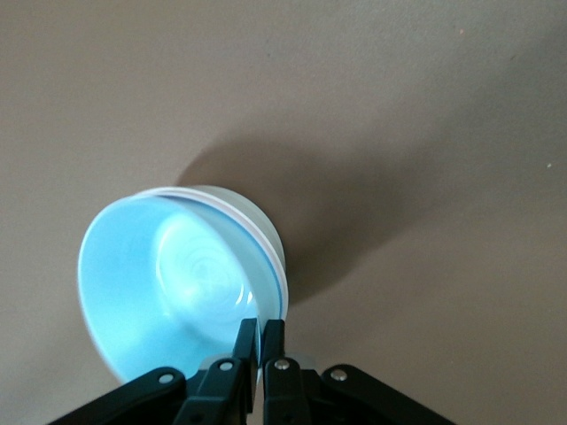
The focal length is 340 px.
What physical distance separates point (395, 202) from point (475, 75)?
0.077 meters

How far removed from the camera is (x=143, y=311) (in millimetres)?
201

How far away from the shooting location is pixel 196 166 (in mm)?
222

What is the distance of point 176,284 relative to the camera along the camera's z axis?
0.212 meters

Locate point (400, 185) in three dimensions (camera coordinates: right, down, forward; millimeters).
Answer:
(66, -16, 198)

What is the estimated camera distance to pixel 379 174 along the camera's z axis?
199 millimetres

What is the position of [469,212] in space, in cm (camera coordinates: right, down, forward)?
(10.5, -0.1, 19.4)

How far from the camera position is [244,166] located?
215mm

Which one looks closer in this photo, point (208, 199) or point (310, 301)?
point (208, 199)

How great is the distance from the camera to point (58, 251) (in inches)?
10.52

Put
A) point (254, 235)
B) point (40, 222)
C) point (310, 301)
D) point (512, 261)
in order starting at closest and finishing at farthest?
point (254, 235) → point (512, 261) → point (310, 301) → point (40, 222)

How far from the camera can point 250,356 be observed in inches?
5.11

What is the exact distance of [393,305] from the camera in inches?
8.72

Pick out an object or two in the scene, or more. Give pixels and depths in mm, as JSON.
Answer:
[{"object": "white bowl", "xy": [258, 229], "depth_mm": 176}]

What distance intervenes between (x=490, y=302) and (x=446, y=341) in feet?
0.125

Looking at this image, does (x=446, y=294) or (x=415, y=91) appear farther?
(x=446, y=294)

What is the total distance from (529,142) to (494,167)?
2.0 cm

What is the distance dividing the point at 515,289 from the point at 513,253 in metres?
0.023
